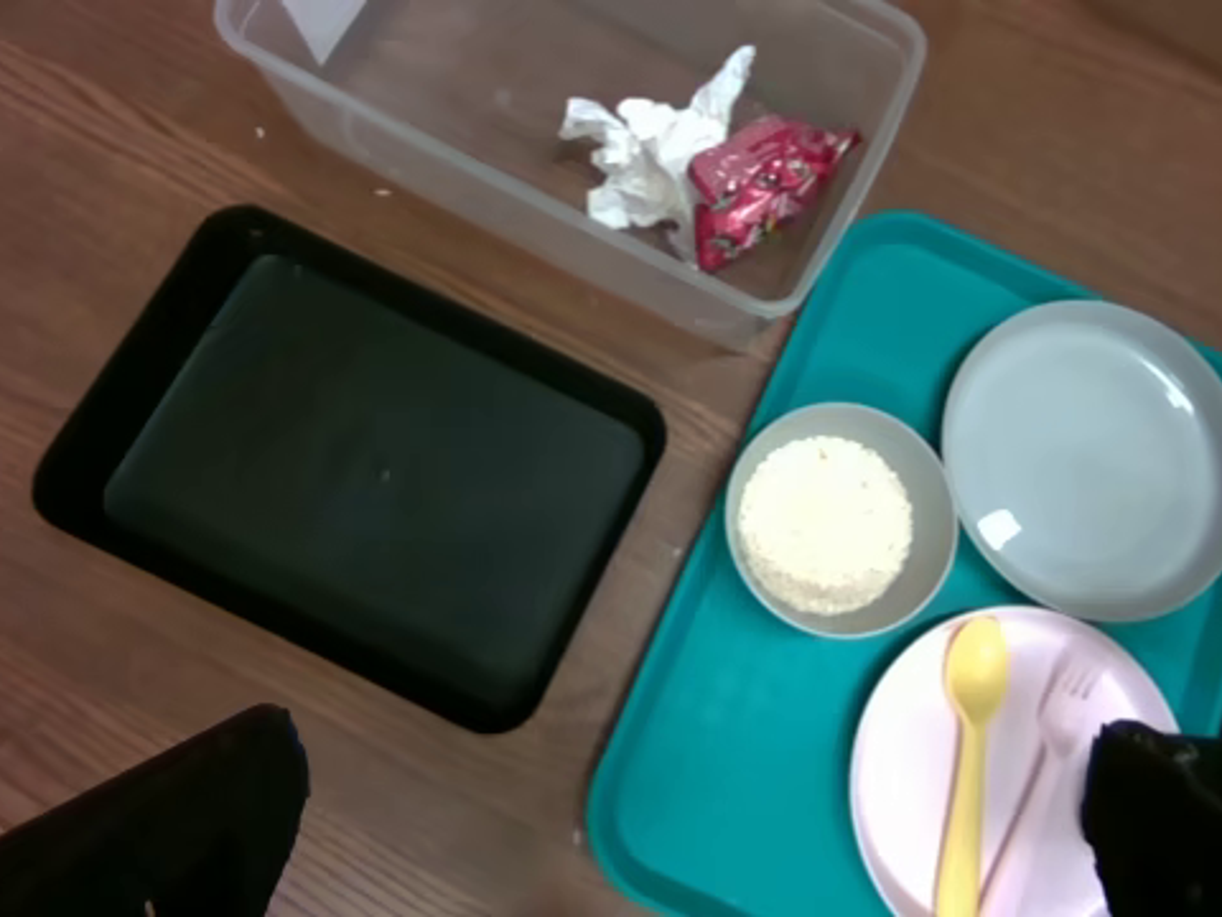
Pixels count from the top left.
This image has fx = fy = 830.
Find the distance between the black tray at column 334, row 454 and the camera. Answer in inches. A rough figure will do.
18
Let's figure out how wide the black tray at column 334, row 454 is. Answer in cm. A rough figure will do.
27
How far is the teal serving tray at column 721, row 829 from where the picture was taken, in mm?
429
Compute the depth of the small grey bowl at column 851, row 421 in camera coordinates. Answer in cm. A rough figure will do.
44
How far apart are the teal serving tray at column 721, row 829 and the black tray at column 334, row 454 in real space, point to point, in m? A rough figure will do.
0.29
